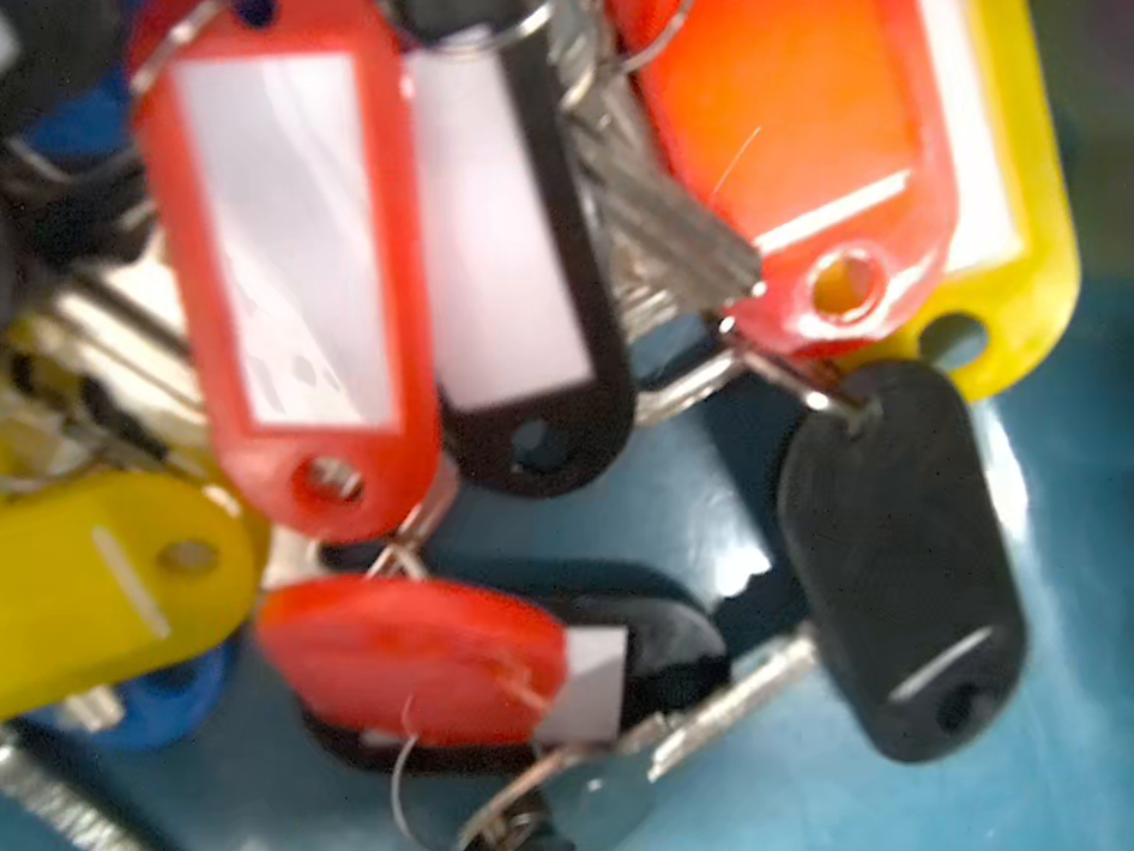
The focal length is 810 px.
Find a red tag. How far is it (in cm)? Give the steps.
Pixel: (272, 115)
Opposite edges: (170, 250), (418, 225)
Span in pixels = sqrt((418 - 170)**2 + (250 - 225)**2) = 249 px
True span ~ 1.9 cm
Distance from the camera = focal length * true span / span in pixels = 810 * 1.9 / 249 = 6.2 cm
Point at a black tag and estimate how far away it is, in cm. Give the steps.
Pixel: (887, 515)
Opposite edges: (804, 588), (1001, 535)
Span in pixels = sqrt((1001 - 804)**2 + (588 - 535)**2) = 204 px
True span ~ 1.9 cm
Distance from the camera = focal length * true span / span in pixels = 810 * 1.9 / 204 = 7.5 cm
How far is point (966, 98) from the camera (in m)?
0.07
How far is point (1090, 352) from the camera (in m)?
0.08
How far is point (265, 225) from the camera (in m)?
0.06
